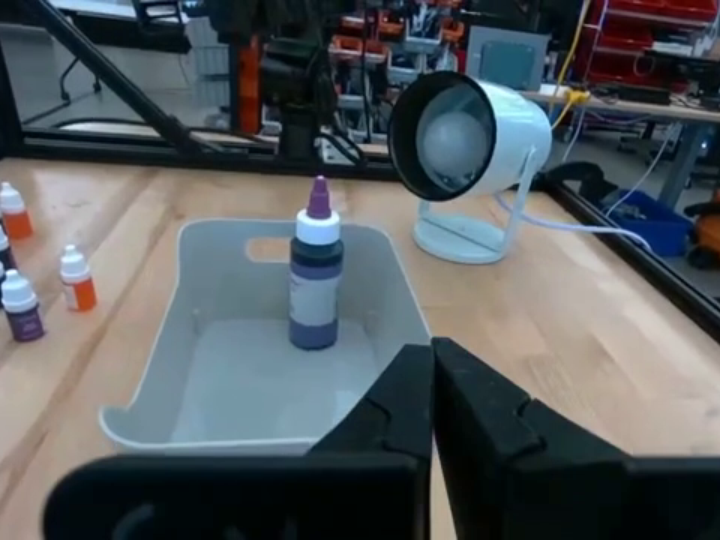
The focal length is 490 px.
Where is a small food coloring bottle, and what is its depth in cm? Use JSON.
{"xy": [75, 272], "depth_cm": 34.3}
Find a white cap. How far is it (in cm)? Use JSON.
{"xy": [18, 299], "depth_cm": 30.7}
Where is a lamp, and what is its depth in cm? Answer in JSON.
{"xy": [468, 132], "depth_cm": 43.5}
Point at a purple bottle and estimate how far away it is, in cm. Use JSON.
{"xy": [315, 242], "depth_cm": 30.2}
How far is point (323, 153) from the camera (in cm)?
66.9
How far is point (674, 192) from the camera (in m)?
2.782
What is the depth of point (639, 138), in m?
4.123
